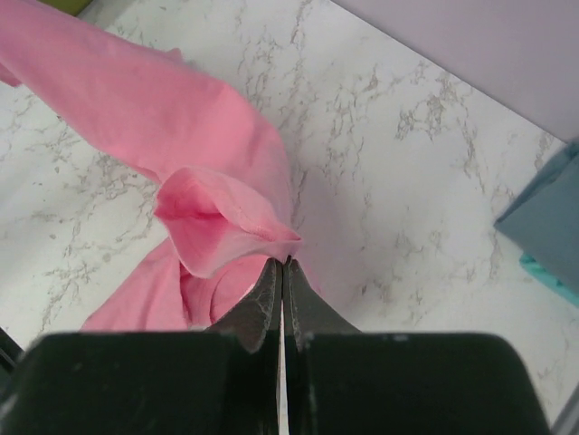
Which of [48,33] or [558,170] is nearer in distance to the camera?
[48,33]

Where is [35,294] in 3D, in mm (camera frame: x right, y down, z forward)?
(-363, 110, 504)

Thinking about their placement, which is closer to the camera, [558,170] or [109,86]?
[109,86]

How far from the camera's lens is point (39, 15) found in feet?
0.95

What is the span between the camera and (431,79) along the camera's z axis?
53.5 cm

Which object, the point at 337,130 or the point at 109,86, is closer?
the point at 109,86

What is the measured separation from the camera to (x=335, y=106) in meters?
0.54

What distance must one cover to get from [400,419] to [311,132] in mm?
521

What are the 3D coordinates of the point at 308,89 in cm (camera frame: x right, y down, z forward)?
(3.2, -19.8, 54.4)

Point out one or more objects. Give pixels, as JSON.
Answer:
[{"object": "cloth", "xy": [218, 208]}]

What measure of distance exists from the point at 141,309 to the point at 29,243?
21.5cm

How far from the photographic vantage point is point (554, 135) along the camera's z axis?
50.6cm

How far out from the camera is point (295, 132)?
53.1cm

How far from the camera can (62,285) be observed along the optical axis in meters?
0.51

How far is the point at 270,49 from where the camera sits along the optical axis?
1.846 ft

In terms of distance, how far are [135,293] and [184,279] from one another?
0.08 metres

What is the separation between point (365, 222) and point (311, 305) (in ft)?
1.37

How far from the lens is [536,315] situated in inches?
18.04
